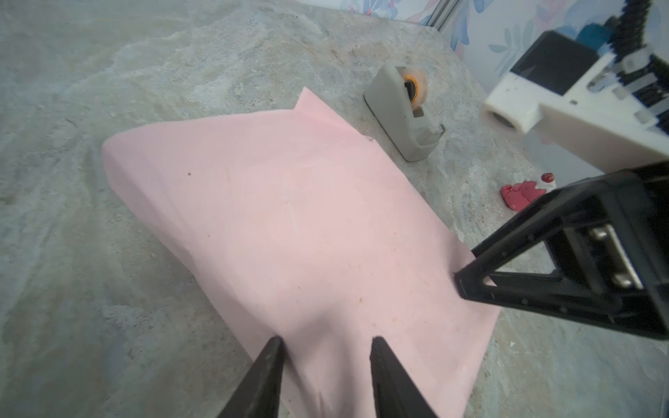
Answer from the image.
> What's the spatial distance between the grey-beige tape dispenser located at [405, 112] and the spot at [440, 216]? (in m)
0.128 m
> Which is more close to camera, the grey-beige tape dispenser located at [405, 112] or the spot at [298, 139]?
the spot at [298, 139]
> which is deeper the spot at [377, 110] or the spot at [112, 364]
the spot at [377, 110]
